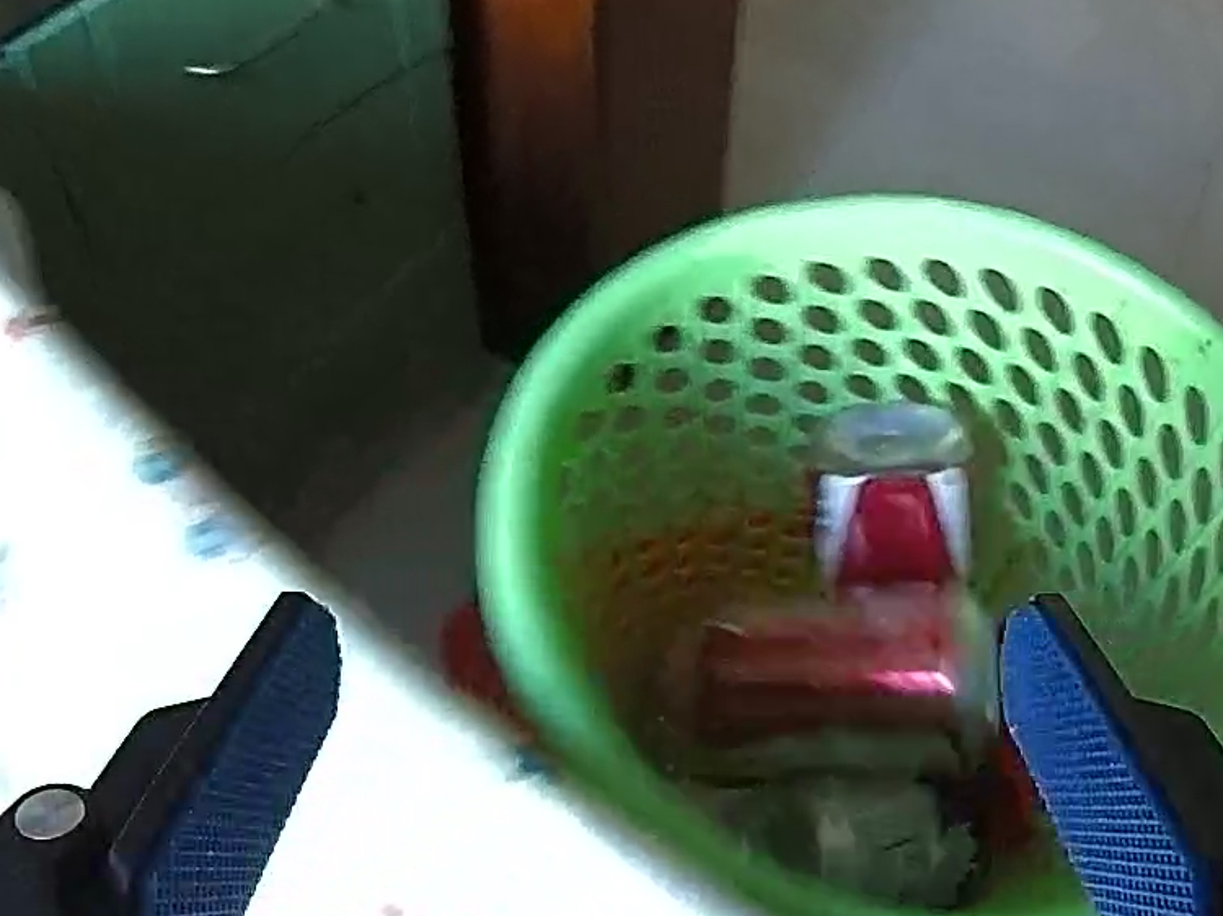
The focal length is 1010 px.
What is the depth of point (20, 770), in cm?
19.0
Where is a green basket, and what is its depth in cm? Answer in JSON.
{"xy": [1148, 475], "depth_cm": 36.7}
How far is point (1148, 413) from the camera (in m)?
0.357
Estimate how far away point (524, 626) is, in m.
0.246
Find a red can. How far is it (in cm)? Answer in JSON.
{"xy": [894, 468], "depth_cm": 37.2}
